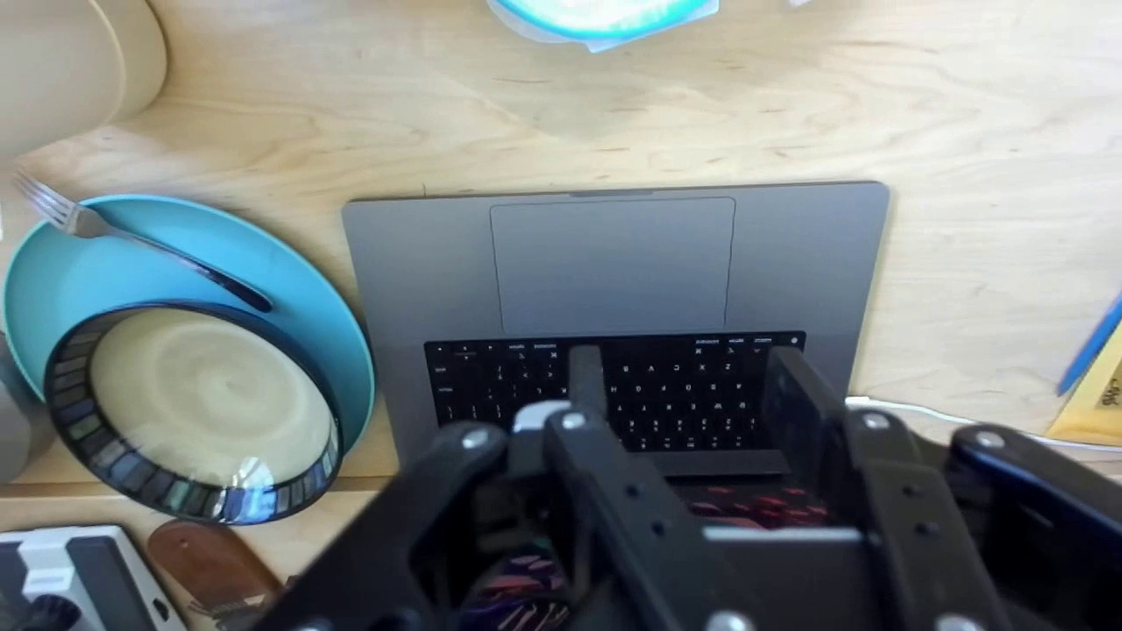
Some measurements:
(1) Tell me the move, in the camera's own directions (left/right, up/down, forward/back), that brings the trackpad at pixel 614,265 to where the bowl at pixel 193,408 is. Measure in inches. Positive means right and down and forward. Format: JSON
Solution: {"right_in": -12.5, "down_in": 4.1, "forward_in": 2.0}
(2) in the frame, does the blue plate at pixel 75,277 sit left or right of the trackpad at pixel 614,265? Format: JSON
Solution: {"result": "left"}
(3) To get to the trackpad at pixel 614,265, what vertical direction in the photo does the keyboard at pixel 684,379 need to move in? Format: JSON
Solution: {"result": "up"}
(4) In the image, to move the keyboard at pixel 684,379 to the blue plate at pixel 75,277, is the direction down or up? Format: JSON
Solution: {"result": "up"}
(5) Pick the blue plate at pixel 75,277 as your reference: is the keyboard at pixel 684,379 to the left or to the right in the frame? Format: JSON
Solution: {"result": "right"}
